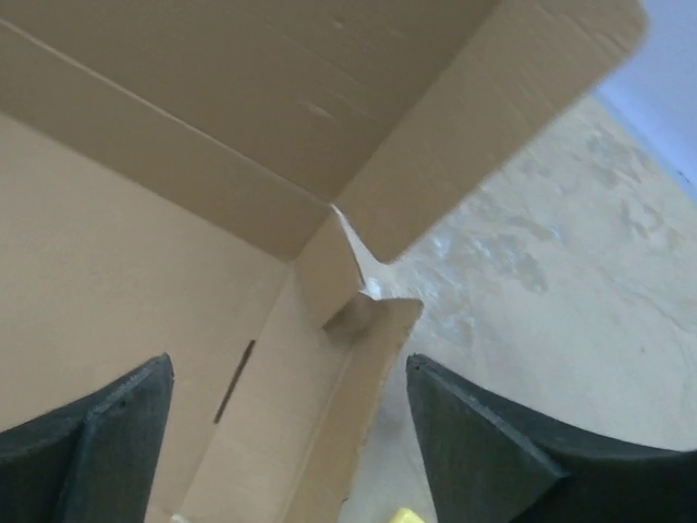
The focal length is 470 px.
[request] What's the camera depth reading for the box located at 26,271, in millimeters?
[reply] 289 mm
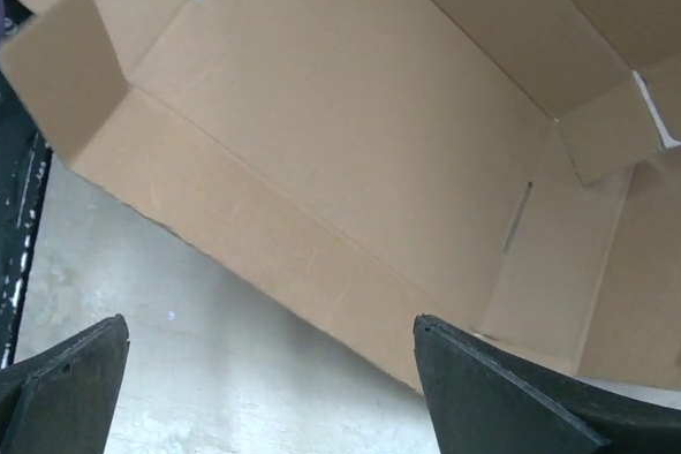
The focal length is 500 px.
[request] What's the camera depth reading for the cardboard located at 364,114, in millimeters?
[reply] 310 mm
